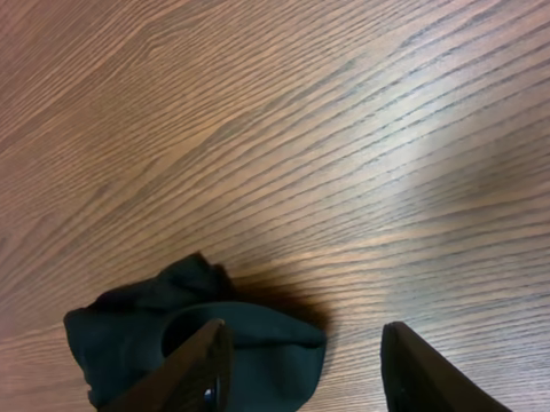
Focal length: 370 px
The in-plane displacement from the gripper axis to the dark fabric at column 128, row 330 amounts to 170 mm left and 186 mm down.
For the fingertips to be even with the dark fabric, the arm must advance 199 mm.
